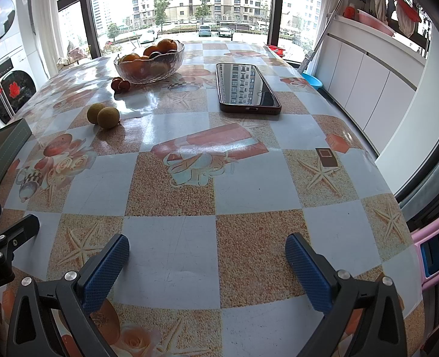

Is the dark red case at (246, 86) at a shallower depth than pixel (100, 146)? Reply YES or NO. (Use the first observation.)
NO
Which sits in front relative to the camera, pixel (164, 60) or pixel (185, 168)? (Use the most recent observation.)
That would be pixel (185, 168).
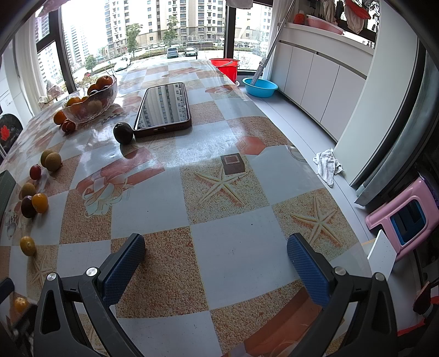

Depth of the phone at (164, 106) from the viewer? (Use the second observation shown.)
213 millimetres, roughly.
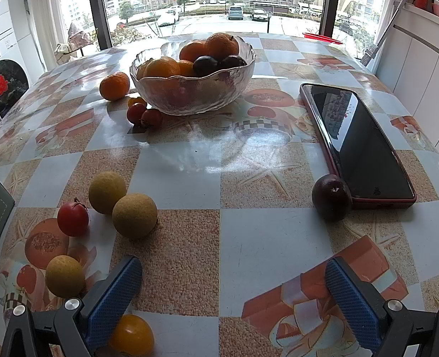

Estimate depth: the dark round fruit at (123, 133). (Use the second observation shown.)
Looks like 164 millimetres.
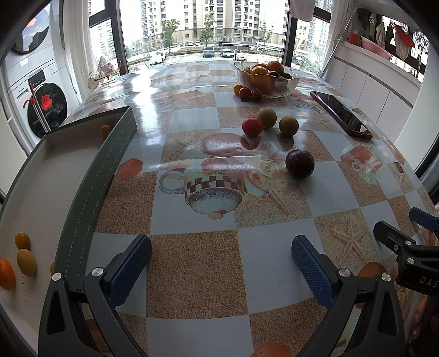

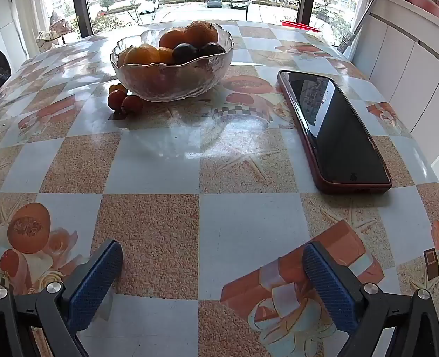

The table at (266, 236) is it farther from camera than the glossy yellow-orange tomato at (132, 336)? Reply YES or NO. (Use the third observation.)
YES
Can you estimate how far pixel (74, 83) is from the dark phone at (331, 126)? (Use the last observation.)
I get 313 millimetres.
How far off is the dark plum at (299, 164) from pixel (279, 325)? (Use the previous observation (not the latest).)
Approximately 126 millimetres.
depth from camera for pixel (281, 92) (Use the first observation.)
About 241 millimetres from the camera.
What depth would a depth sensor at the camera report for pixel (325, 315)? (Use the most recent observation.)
About 89 millimetres from the camera.
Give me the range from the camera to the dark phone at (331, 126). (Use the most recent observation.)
The camera is 165 millimetres from the dark phone at (331, 126).
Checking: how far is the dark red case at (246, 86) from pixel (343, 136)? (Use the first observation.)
Somewhere around 142 millimetres.
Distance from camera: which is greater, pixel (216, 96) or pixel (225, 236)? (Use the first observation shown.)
I think pixel (216, 96).
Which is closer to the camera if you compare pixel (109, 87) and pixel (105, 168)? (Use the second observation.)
I'd say pixel (105, 168).
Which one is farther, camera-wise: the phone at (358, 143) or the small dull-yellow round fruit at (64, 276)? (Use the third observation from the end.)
The phone lies farther out.
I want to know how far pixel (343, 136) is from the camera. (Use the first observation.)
Somewhere near 184 millimetres.
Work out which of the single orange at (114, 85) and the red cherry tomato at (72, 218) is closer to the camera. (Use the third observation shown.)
Closer: the red cherry tomato
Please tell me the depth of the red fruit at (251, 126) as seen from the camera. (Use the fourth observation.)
It's roughly 172 millimetres from the lens.
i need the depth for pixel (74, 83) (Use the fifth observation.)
Maybe 227 millimetres.
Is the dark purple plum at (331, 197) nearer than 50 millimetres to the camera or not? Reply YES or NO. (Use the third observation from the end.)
NO
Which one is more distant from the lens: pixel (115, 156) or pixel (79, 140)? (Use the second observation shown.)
Pixel (79, 140) lies farther out.
